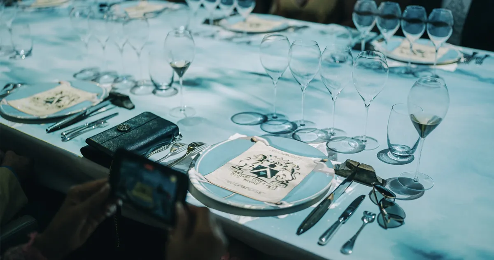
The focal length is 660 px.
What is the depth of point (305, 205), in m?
1.340
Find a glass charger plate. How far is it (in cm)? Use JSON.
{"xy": [248, 204], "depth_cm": 131.8}
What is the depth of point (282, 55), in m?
1.690
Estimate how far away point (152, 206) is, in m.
1.209
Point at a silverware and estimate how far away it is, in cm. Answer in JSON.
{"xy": [88, 124], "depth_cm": 170.8}
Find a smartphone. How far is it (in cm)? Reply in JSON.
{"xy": [147, 186], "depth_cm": 120.3}
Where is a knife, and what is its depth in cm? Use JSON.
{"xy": [325, 204], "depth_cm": 134.0}
